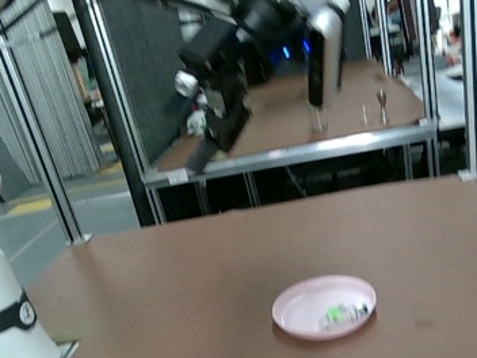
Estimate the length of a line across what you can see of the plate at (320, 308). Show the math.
True span ≈ 18.0 cm
Edges: (273, 307), (374, 307)
Apparent span = 374 − 273 = 101 px
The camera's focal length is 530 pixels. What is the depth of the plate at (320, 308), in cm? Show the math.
Depth = focal length × true span ÷ apparent span = 530 × 18.0 ÷ 101 = 94.5 cm
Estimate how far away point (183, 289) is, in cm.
112.2
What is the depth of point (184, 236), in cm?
141.1
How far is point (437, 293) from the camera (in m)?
0.913
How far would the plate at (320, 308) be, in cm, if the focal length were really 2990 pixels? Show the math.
Depth = focal length × true span ÷ apparent span = 2990 × 18.0 ÷ 101 = 532.9 cm
